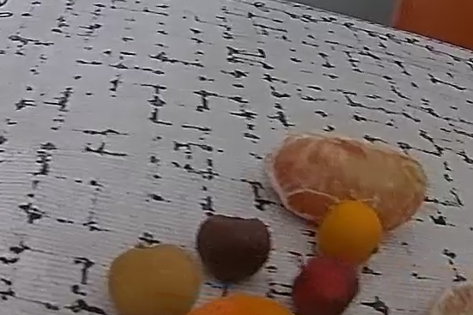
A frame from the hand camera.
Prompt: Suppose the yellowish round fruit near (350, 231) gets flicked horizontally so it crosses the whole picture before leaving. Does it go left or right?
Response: left

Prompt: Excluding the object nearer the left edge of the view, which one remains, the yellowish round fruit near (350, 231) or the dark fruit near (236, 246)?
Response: the yellowish round fruit

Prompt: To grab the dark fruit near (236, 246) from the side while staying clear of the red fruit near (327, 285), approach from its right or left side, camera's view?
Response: left

